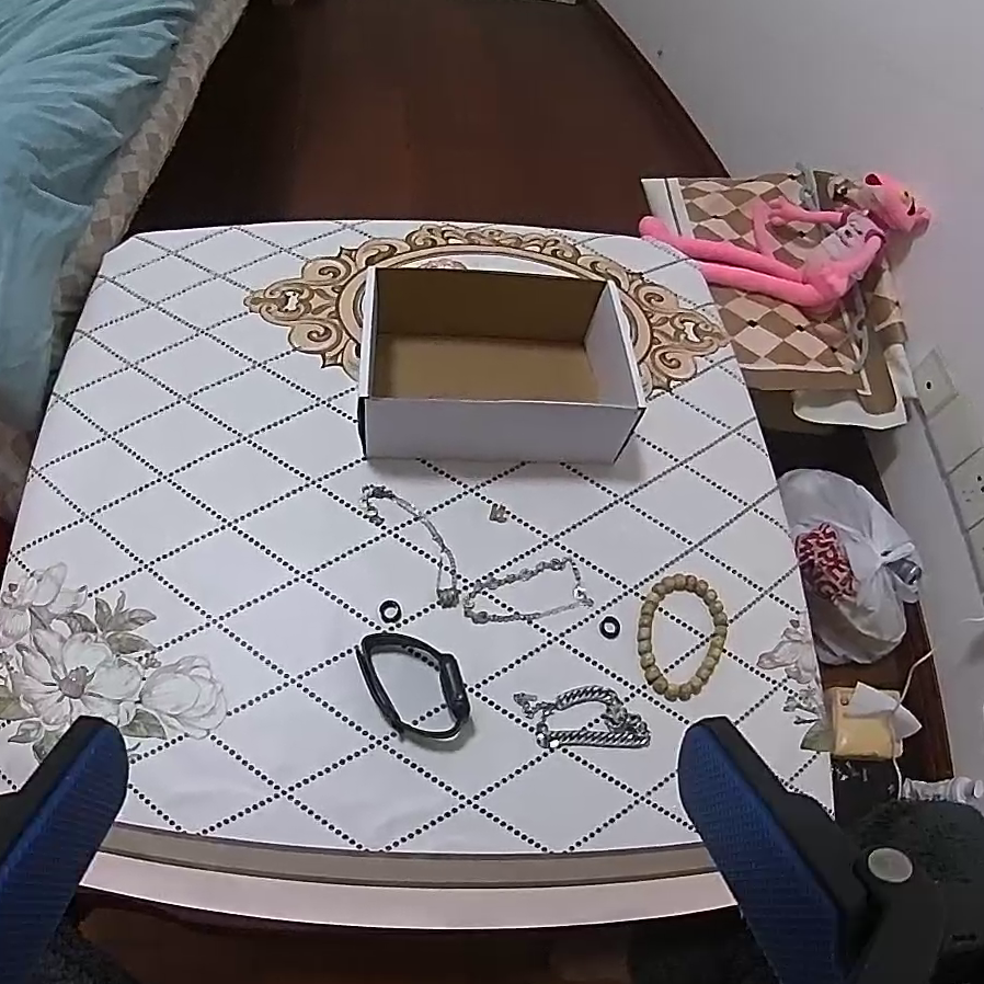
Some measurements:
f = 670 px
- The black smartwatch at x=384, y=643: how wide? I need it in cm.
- ~5.4 centimeters
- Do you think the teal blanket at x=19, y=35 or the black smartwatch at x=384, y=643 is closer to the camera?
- the black smartwatch
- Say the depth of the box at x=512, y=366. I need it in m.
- ~0.502 meters
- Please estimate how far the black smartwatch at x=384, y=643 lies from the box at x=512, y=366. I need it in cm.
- ~23.7 centimeters
